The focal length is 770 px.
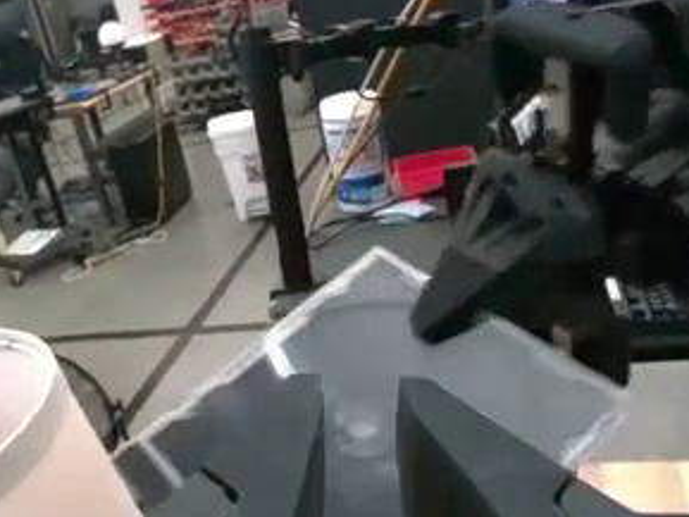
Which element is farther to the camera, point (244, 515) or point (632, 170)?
point (632, 170)

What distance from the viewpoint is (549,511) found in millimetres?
68

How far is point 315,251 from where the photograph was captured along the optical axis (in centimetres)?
135.2

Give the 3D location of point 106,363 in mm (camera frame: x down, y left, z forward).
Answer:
(470, 1070, 3379)

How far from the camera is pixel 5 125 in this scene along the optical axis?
436.0cm

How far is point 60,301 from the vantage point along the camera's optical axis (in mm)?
4094

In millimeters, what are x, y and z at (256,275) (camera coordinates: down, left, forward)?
(90, 467, 4019)

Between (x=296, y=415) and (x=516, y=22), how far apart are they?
0.761 ft

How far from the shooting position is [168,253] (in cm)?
451.8

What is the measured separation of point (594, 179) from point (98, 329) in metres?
3.66

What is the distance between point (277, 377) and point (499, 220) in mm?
110

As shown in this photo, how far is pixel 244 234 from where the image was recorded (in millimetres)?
4612

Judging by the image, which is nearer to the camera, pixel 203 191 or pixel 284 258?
pixel 284 258

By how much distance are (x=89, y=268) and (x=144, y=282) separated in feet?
1.88

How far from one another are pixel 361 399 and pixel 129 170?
4.86 m

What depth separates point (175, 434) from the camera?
0.29 metres

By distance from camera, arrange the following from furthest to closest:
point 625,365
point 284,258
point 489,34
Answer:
point 284,258 → point 625,365 → point 489,34

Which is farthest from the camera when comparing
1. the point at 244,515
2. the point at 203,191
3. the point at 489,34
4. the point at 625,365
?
the point at 203,191

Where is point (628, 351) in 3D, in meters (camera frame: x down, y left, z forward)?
(0.042, -0.128, 0.358)

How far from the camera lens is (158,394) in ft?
10.08

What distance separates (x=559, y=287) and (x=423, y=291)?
57mm

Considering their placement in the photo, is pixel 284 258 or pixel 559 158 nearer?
pixel 559 158

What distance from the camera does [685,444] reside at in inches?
88.91
